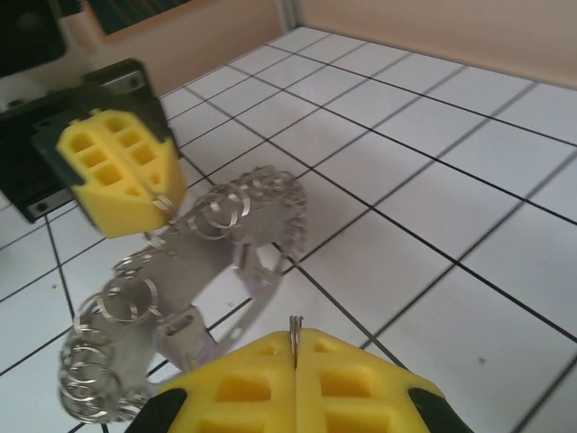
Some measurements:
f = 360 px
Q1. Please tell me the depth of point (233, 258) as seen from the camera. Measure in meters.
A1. 0.189 m

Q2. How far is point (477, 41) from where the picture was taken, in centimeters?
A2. 52.2 cm

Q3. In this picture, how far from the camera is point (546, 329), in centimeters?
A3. 25.1 cm

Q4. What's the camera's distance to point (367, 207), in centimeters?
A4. 37.0 cm

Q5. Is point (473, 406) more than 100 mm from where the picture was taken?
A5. yes

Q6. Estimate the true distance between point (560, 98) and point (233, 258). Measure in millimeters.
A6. 453 mm

